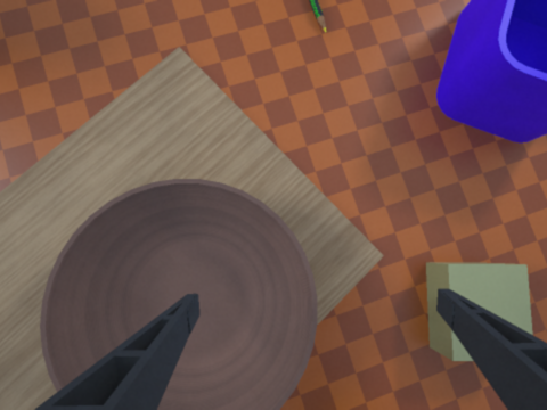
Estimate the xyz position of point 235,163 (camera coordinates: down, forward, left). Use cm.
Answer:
(-3.1, 25.7, 2.8)

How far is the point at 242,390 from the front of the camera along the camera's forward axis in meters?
0.220

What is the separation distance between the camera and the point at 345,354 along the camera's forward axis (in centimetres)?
24.3

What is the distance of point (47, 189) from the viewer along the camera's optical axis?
252 mm

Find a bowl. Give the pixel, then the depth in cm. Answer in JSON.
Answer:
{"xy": [173, 261], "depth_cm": 24.3}

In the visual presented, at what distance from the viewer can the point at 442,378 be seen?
0.242 meters

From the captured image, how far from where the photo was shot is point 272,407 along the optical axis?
7.87 inches

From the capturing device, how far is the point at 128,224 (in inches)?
8.98

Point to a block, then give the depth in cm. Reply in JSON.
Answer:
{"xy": [481, 288], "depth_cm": 21.9}

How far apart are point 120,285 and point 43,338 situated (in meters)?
0.049

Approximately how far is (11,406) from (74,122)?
0.641 ft

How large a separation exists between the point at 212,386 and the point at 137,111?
0.201 metres

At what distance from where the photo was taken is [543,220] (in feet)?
0.849

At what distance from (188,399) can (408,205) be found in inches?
8.00

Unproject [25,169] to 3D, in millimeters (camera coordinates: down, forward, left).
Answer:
(-26, 256, 177)

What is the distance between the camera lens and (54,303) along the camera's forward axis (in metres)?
0.208
